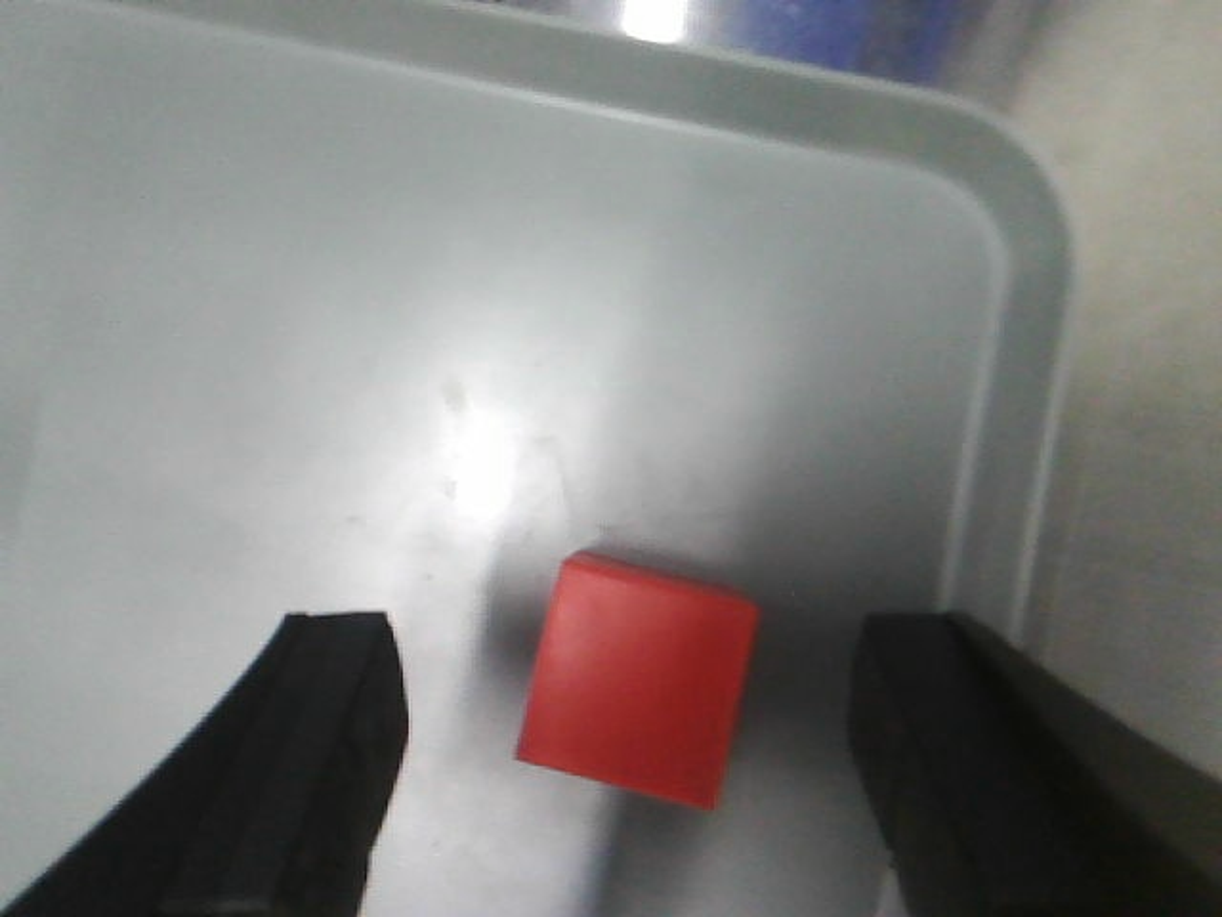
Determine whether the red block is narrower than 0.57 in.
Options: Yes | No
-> No
